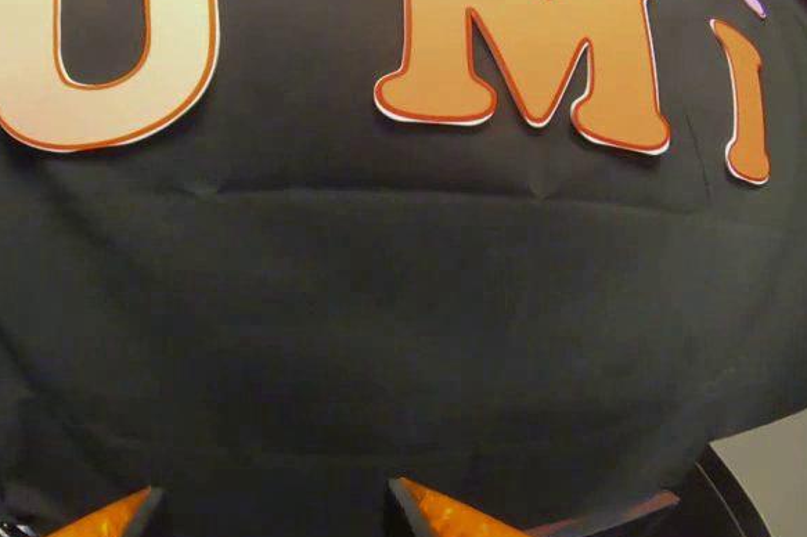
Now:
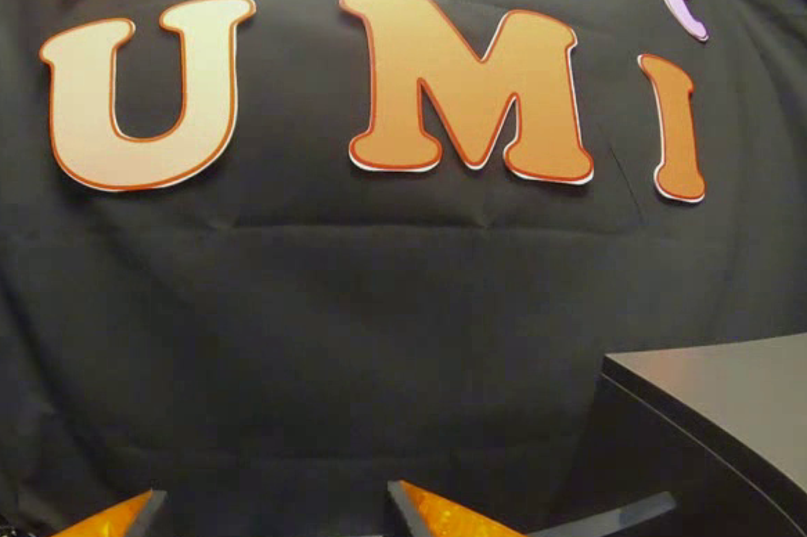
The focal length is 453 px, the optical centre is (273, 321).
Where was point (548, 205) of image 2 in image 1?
[615, 176]
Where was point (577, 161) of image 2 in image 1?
[653, 126]
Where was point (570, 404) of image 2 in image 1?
[607, 398]
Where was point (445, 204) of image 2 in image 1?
[494, 168]
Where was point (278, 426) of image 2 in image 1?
[281, 423]
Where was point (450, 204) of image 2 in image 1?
[501, 168]
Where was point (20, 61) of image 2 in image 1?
out of view
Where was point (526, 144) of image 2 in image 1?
[597, 101]
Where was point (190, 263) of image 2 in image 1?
[166, 239]
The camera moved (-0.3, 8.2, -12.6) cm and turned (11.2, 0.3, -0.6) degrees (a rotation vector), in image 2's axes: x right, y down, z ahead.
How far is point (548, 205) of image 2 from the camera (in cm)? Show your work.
Match in image 1: (615, 176)
Lens distortion: too large to triangulate
Depth by eye ≈ 53.7 cm
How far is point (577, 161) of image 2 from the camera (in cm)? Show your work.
Match in image 1: (653, 126)
Lens distortion: too large to triangulate
Depth by eye ≈ 50.8 cm
